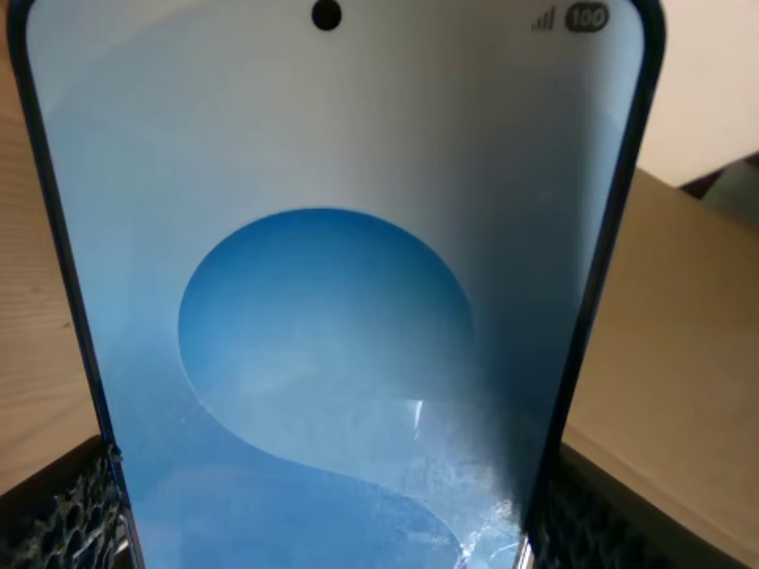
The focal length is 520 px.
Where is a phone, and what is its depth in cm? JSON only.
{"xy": [337, 168], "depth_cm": 6.6}
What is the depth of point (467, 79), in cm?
6.1
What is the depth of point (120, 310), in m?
0.08
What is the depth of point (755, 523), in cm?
76.5
